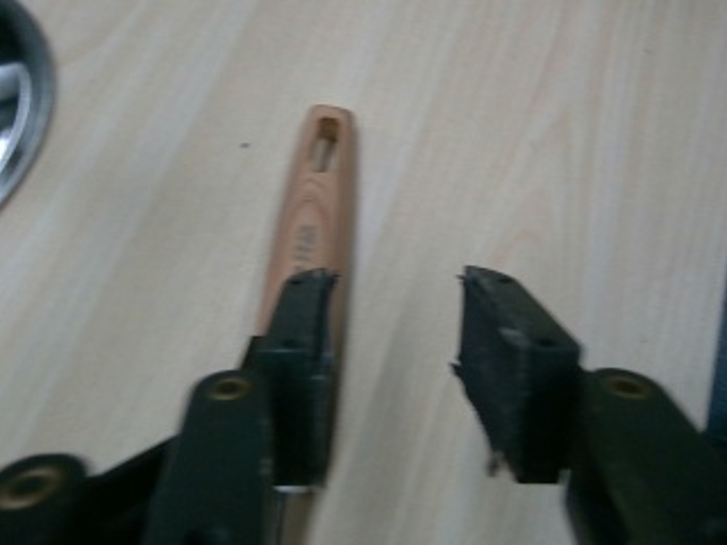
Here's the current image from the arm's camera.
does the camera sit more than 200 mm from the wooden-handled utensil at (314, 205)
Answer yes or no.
No
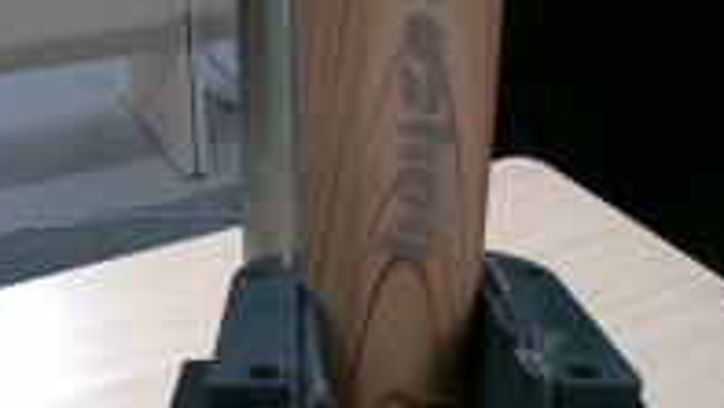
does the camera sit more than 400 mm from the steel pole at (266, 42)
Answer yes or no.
No
